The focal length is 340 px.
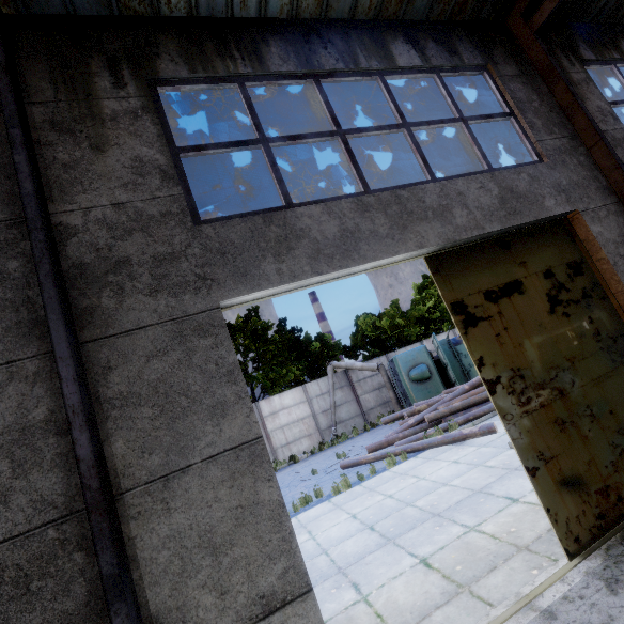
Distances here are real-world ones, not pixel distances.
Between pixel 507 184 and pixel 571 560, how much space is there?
486 cm

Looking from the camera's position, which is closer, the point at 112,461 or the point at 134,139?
the point at 112,461

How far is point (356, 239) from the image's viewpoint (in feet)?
13.6

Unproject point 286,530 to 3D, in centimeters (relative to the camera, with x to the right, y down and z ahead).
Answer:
(-22, 192, 296)

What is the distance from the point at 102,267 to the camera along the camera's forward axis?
3.33 meters

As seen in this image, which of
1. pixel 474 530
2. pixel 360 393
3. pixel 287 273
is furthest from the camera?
pixel 360 393

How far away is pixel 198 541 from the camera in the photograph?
2.78m

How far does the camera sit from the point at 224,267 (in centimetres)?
363

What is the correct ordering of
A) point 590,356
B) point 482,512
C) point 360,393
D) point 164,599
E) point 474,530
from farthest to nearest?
1. point 360,393
2. point 482,512
3. point 474,530
4. point 590,356
5. point 164,599

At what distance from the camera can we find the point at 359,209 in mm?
4299

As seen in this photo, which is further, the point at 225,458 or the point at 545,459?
the point at 545,459

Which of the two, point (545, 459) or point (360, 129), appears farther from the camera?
point (360, 129)

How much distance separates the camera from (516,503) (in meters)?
5.53

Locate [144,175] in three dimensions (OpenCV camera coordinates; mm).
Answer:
(-1810, -1471, 3758)

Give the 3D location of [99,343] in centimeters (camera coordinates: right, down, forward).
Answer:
(-192, 29, 310)

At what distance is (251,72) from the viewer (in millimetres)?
4627

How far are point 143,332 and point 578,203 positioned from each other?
6.43m

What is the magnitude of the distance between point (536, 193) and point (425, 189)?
6.36ft

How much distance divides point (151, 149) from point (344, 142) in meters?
2.43

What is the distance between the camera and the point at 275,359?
22169mm

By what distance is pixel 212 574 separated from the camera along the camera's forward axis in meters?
2.73

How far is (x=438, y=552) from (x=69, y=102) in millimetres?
7547

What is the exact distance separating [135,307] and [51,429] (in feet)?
3.94
